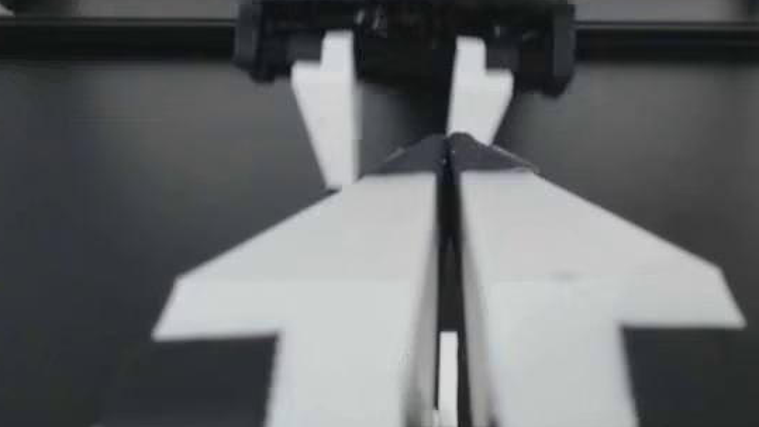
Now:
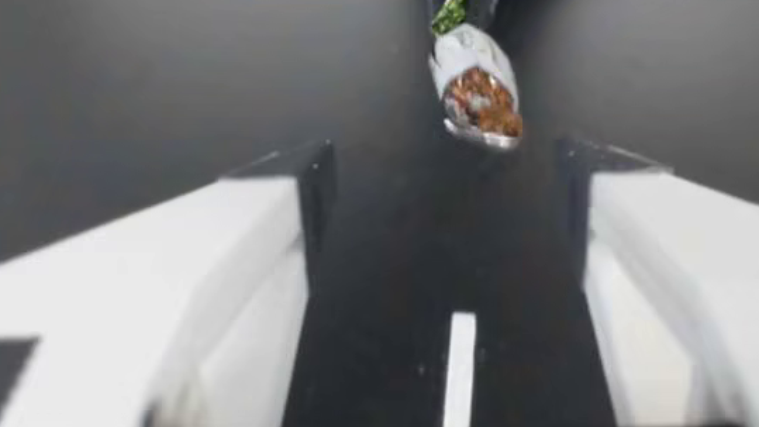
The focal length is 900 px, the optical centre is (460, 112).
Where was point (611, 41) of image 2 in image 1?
[556, 139]
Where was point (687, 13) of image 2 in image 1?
[614, 112]
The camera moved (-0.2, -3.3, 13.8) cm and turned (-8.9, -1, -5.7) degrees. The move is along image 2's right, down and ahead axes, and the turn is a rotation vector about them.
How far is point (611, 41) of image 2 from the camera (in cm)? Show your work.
Match in image 1: (556, 139)
Lens distortion: small
With the camera's turn undone = (556, 139) rotated by (8.9, 1, 5.7) degrees = (576, 9)
Shift in x = 576 - 611 = -35 px
Pixels from centre = 576 - 460 = 116 px
Depth = (focal length * move right - pixels from centre * move ahead) / shift = (900 * (-0.2) - 116 * 13.8) / (-35) = (-180 - 1600.8) / (-35) = -1780.8 / (-35) = 50.9 cm
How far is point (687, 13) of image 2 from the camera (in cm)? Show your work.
Match in image 1: (614, 112)
Lens distortion: small
With the camera's turn undone = (614, 112) rotated by (8.9, 1, 5.7) degrees = (638, -13)
Shift in x = 638 - 687 = -49 px
Pixels from centre = 638 - 460 = 178 px
Depth = (focal length * move right - pixels from centre * move ahead) / shift = (900 * (-0.2) - 178 * 13.8) / (-49) = (-180 - 2456.4) / (-49) = -2636.4 / (-49) = 53.8 cm
